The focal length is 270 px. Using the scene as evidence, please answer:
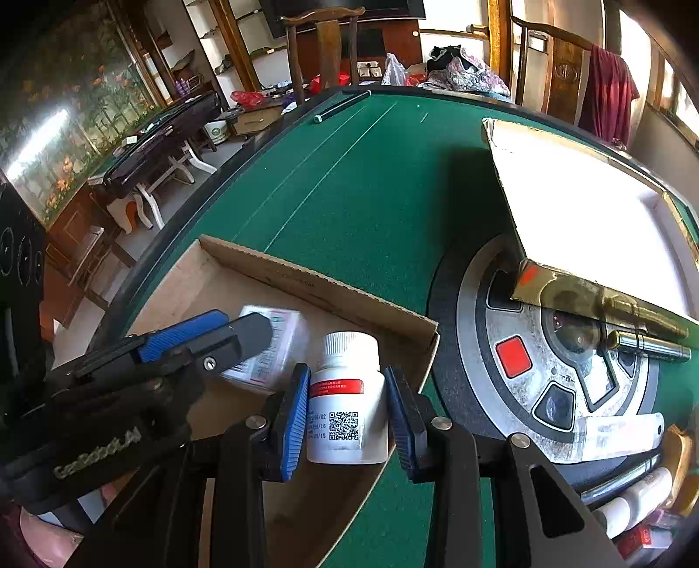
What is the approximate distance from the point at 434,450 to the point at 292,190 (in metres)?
0.267

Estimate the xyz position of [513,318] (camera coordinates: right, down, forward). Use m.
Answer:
(0.112, 0.011, 0.152)

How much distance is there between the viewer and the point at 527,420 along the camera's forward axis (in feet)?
0.394

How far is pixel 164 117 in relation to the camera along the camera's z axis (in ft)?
3.459

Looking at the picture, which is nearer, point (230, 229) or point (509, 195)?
point (509, 195)

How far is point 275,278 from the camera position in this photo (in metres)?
0.180

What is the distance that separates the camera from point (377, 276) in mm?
190

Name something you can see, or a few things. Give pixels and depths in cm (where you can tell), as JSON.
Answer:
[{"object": "gold box", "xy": [590, 209]}, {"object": "white bottle", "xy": [347, 398], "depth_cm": 9.7}]

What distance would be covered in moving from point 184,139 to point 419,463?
1770 mm

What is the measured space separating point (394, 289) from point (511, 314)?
8.4cm

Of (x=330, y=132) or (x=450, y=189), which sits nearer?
(x=450, y=189)

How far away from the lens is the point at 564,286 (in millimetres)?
127

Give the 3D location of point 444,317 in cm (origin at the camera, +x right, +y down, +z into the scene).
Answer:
(6.4, 1.1, 16.5)

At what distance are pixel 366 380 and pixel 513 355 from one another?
104mm

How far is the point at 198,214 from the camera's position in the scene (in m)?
0.279

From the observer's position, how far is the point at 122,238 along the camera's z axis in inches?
71.27

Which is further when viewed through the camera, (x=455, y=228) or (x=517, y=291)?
(x=455, y=228)

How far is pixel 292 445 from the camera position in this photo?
73mm
